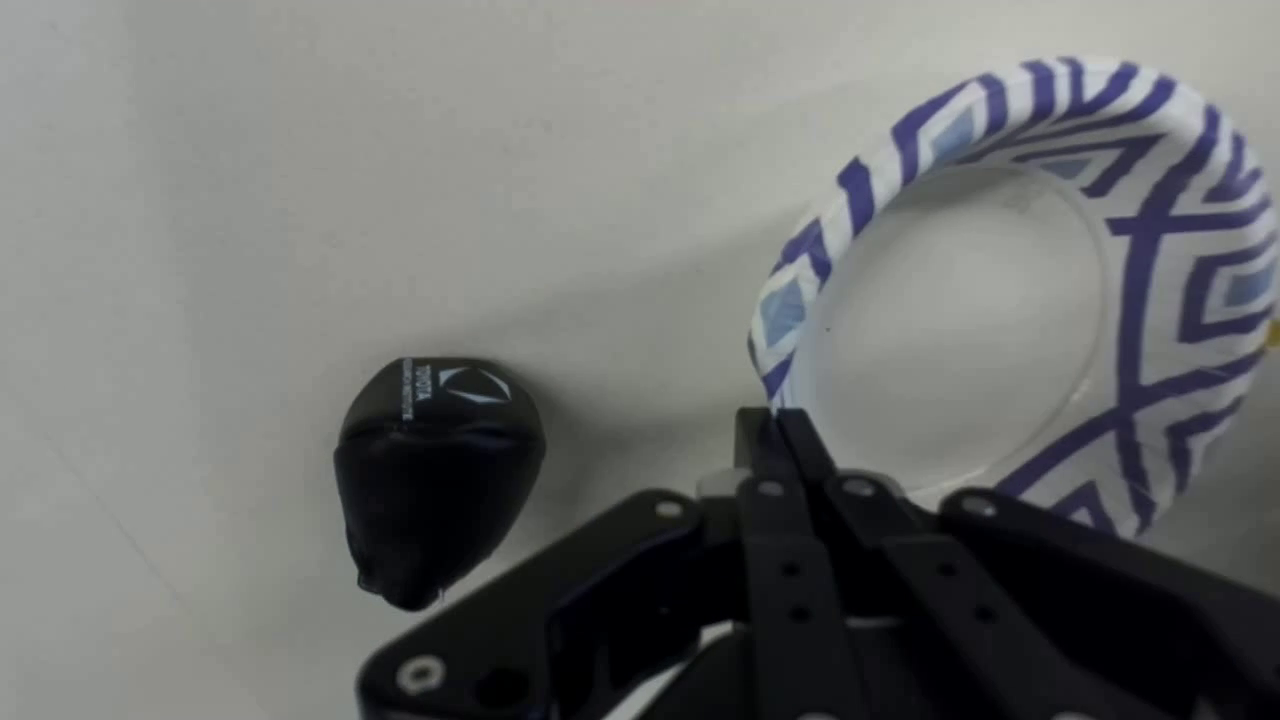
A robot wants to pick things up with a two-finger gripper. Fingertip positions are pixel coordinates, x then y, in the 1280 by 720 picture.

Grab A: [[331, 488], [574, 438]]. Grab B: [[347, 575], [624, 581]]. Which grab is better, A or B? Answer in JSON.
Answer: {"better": "A", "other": "slips"}

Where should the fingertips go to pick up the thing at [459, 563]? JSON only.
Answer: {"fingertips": [[306, 414], [565, 502]]}

